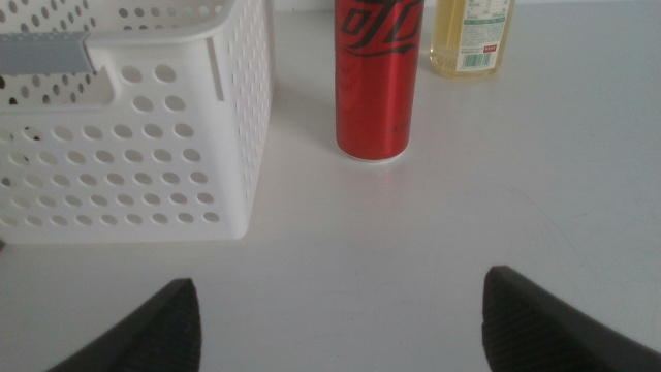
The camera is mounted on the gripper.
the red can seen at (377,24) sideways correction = Right: 2.4 cm
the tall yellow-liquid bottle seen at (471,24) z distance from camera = 40.8 cm
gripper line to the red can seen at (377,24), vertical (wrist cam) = Up: 6.2 cm
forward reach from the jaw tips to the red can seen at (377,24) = 19.0 cm
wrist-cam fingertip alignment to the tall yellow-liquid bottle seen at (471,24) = Right: 11.9 cm, then up: 5.8 cm
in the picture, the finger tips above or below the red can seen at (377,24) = Below
